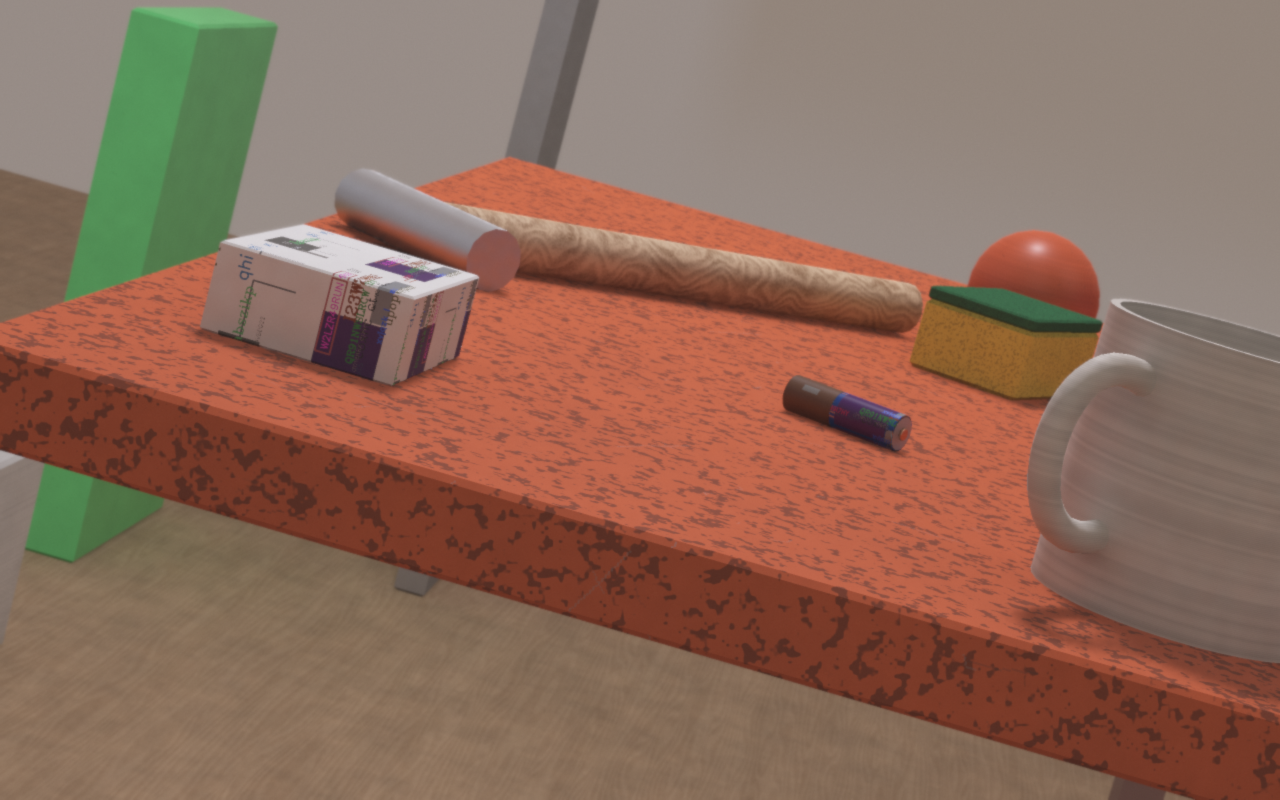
The battery @ (847, 413) and the mug @ (1166, 480) are 0.22 m apart.
In the depth comparison of point (222, 334) and the sponge @ (1002, 341), the closer one is point (222, 334).
Out of the hammer @ (613, 258) and the mug @ (1166, 480), closest to the camera is the mug.
Relative to the camera, the battery @ (847, 413) sits at a depth of 1.01 m.
Point (810, 351) is at a depth of 1.21 m.
The z-distance from the camera to point (394, 490) is 0.77 m.
The segment joining point (197, 537) and point (394, 490) has a length of 2.58 m.
